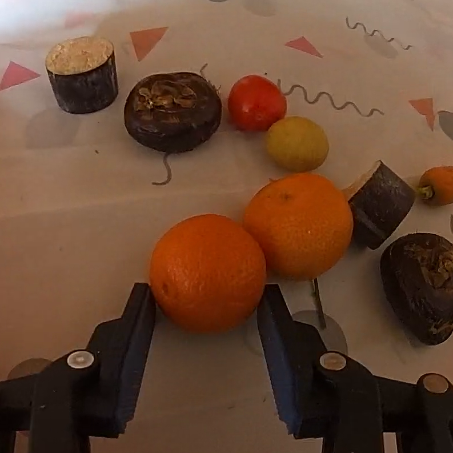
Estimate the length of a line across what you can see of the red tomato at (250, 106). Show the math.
Physical size ≈ 2.9 cm
Edges: (231, 122), (277, 85)
Apparent size = √((277 - 231)² + (122 - 85)²) = 59 px
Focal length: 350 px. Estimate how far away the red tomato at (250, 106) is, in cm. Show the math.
Depth = focal length × physical size / apparent size = 350 × 2.9 / 59 = 17.2 cm
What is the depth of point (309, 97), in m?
0.19
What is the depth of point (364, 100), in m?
0.20
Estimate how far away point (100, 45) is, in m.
0.16
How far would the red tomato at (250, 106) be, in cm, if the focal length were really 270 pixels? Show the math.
Depth = focal length × physical size / apparent size = 270 × 2.9 / 59 = 13.3 cm
